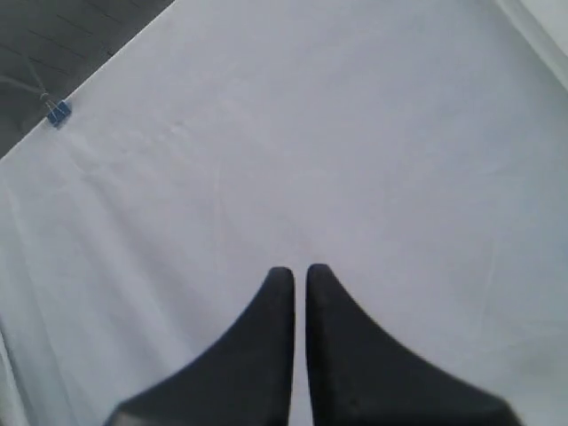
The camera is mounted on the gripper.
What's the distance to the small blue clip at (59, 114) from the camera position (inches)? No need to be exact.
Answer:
34 inches.
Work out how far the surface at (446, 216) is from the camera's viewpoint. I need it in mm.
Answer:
Somewhere near 652 millimeters.
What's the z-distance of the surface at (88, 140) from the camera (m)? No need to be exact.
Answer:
0.85 meters.
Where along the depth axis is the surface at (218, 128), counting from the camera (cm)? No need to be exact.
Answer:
It's 78 centimeters away.
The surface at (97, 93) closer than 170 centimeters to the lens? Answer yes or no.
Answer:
yes
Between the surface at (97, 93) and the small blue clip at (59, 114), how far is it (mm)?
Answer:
Just about 86 millimeters.
